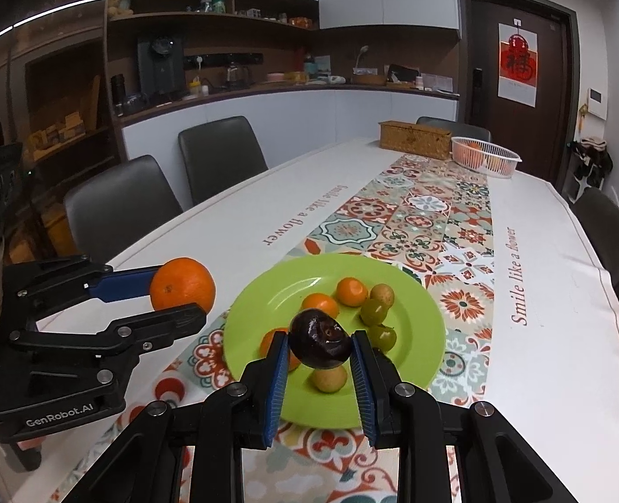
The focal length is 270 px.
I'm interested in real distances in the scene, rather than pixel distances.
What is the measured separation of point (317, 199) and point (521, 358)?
453 mm

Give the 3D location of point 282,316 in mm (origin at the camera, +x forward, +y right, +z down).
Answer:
(282, -29, 69)

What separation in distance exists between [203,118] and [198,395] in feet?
3.61

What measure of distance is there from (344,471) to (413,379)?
9.5 cm

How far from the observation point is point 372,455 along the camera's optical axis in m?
0.16

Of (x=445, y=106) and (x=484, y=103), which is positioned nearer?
(x=445, y=106)

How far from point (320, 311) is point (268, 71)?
2095 millimetres

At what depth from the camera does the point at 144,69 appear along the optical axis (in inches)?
36.13

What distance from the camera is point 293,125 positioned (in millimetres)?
1467

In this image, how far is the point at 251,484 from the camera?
14.3 centimetres

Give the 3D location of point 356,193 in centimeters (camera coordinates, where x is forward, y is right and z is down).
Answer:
(56.3, 9.8, -12.4)

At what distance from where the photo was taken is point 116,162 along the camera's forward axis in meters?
0.84

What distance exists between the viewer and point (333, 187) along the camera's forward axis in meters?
0.59

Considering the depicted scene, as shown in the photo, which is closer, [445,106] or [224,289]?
[224,289]

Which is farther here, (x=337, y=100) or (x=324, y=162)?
(x=337, y=100)

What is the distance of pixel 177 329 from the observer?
118 mm

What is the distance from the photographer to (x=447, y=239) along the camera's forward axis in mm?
399
